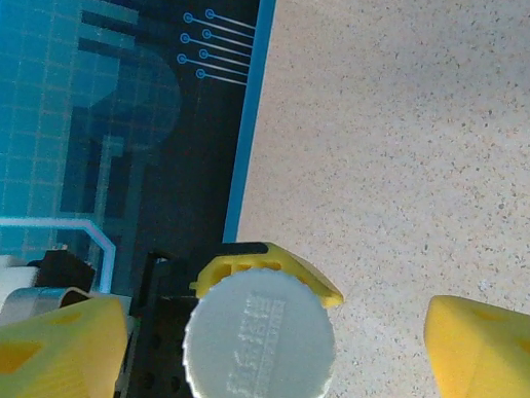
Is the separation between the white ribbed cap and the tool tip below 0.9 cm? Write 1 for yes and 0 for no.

0

